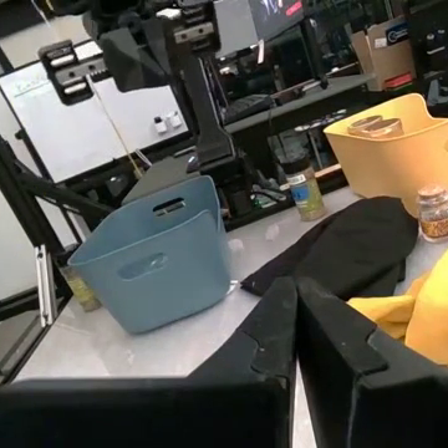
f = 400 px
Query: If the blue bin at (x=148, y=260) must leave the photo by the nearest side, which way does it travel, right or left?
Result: left
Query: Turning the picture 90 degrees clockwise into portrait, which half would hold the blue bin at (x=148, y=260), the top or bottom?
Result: top
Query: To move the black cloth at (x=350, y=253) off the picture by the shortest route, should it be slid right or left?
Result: right
